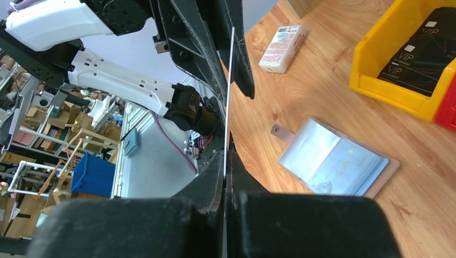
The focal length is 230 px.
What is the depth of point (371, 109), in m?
0.35
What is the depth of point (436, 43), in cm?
31.7
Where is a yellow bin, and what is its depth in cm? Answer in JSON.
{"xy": [408, 81], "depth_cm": 32.6}
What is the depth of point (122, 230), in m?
0.03
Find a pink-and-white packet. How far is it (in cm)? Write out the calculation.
Pixel: (284, 47)
Edges: (269, 71), (296, 25)
Size in pixels = sqrt((296 - 269)**2 + (71 - 25)**2) = 53 px
Real size ~ 11.7 cm
Distance = focal length * real size / size in pixels = 230 * 11.7 / 53 = 50.8 cm
